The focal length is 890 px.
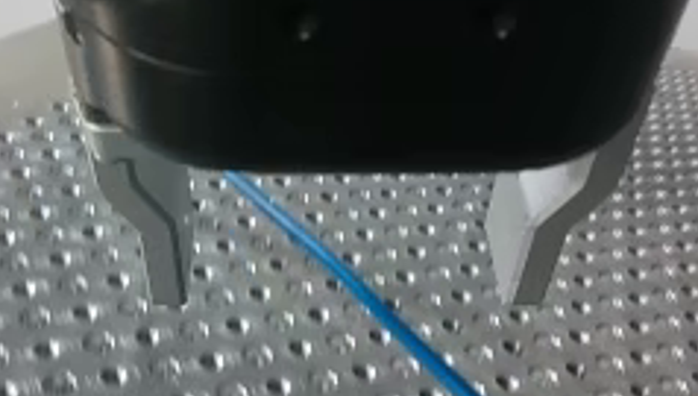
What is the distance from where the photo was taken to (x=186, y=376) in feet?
0.77

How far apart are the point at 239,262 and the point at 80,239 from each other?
0.171 ft

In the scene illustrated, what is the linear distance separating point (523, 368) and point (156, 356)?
113 millimetres

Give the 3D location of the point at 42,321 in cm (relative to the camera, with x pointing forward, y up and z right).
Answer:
(24.5, -3.5, -8.7)

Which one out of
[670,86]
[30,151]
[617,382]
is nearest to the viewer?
[617,382]

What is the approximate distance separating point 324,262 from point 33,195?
104 millimetres

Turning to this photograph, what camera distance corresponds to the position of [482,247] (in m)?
0.34

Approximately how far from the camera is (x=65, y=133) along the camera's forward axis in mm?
346

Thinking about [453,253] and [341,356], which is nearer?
[341,356]

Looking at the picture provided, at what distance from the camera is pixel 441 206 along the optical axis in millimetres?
367

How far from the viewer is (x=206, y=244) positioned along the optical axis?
0.30 meters

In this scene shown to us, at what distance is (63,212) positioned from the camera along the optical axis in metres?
0.29

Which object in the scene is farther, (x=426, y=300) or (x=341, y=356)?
(x=426, y=300)

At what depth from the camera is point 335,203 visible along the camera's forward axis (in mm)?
347

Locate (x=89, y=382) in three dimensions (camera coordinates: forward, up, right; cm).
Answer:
(22.5, -4.8, -6.7)

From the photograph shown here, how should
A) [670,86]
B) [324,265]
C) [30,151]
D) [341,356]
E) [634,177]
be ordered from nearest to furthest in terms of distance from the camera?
[341,356] → [324,265] → [30,151] → [634,177] → [670,86]

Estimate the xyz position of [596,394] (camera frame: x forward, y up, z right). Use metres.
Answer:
(0.277, -0.060, 0.075)

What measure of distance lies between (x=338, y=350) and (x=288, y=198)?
0.299 ft

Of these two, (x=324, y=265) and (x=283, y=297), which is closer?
(x=283, y=297)

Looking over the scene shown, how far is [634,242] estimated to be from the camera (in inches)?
14.90

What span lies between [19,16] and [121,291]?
1.23m

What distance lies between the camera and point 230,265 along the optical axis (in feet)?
0.95
